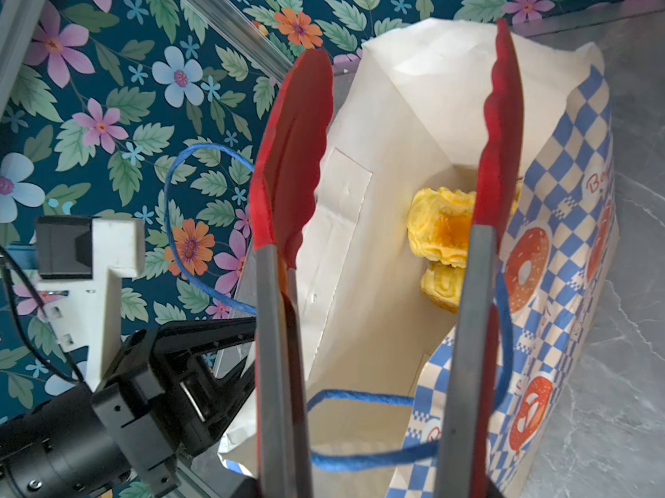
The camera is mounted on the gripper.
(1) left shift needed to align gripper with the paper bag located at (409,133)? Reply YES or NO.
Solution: NO
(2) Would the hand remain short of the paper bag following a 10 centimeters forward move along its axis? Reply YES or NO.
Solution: YES
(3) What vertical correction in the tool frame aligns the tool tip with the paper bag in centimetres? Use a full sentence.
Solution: According to the wrist camera, the paper bag sits relative to the claw's center line at 4.4 centimeters up.
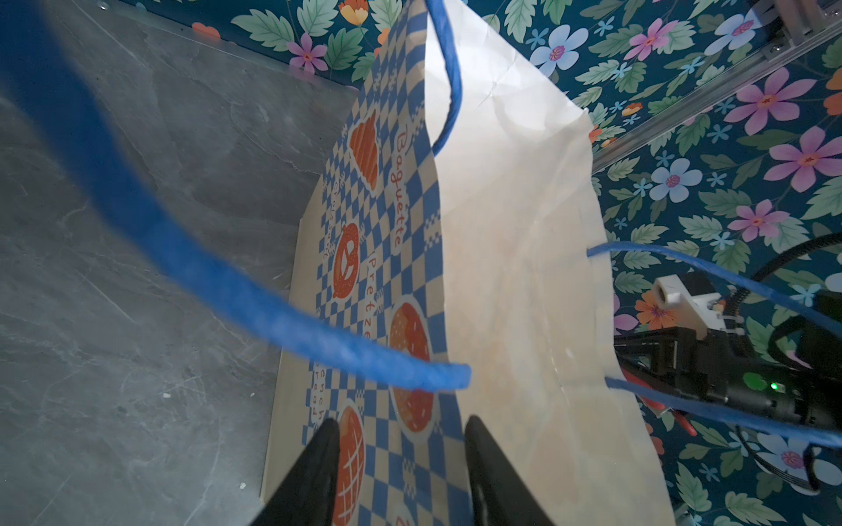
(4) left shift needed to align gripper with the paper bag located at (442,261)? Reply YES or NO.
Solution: NO
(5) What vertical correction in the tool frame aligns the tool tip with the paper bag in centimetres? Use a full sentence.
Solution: According to the wrist camera, the paper bag sits relative to the claw's center line at 5.1 centimeters up.
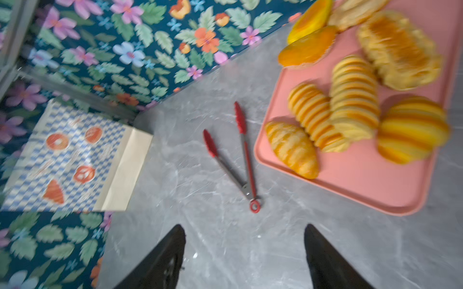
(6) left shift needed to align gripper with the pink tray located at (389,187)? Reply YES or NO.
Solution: NO
